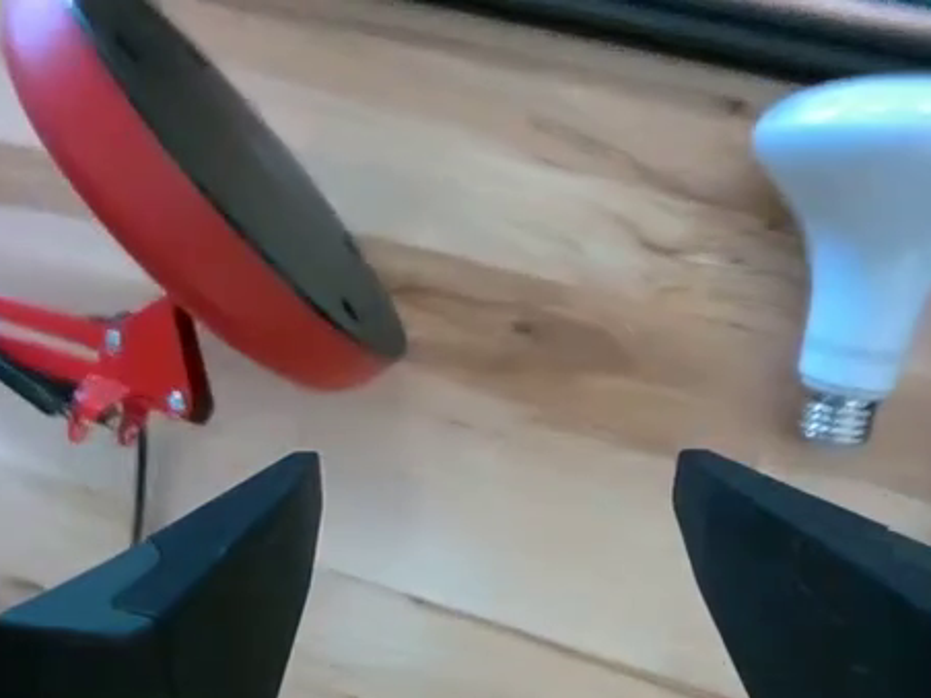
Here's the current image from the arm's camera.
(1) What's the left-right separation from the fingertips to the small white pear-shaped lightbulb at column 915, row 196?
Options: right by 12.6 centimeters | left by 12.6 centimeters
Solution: right by 12.6 centimeters
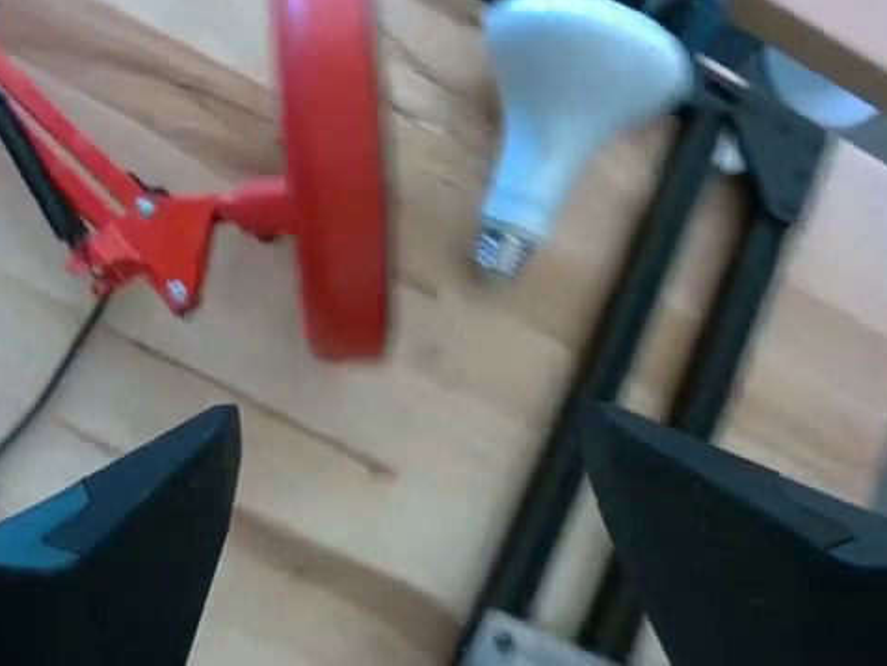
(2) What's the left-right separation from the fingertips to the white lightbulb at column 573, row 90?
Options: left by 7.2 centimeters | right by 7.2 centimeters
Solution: right by 7.2 centimeters
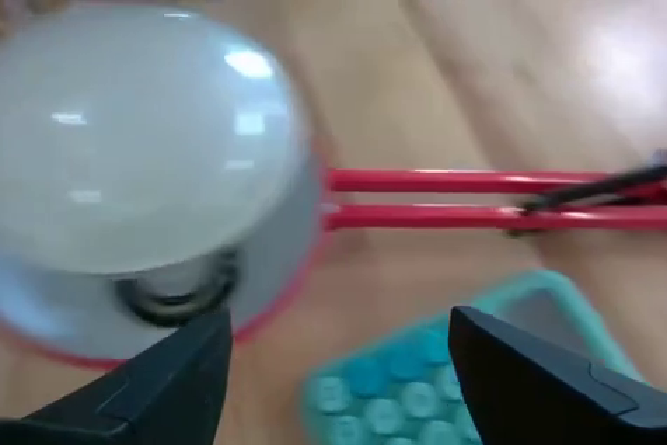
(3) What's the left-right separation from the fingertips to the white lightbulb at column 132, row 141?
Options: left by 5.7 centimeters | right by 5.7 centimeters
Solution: left by 5.7 centimeters
